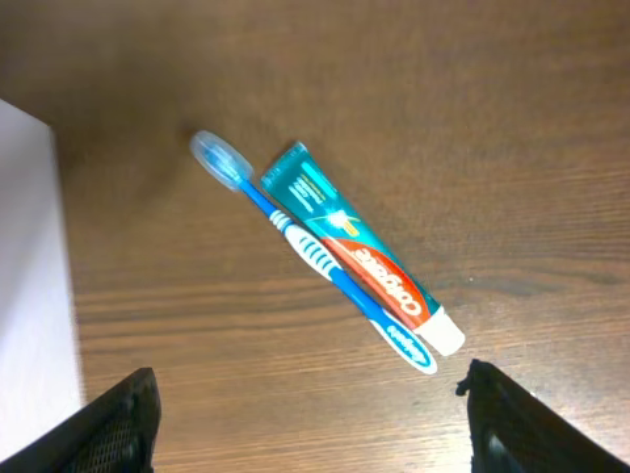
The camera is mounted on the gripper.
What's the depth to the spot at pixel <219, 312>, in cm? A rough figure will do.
approximately 25 centimetres
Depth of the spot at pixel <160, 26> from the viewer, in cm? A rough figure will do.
approximately 26 centimetres
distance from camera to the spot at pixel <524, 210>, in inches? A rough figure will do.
approximately 10 inches
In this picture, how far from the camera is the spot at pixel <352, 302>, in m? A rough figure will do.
approximately 0.25 metres
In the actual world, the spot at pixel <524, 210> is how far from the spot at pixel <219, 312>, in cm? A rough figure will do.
approximately 19 centimetres
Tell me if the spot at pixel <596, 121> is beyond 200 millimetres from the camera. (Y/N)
Y
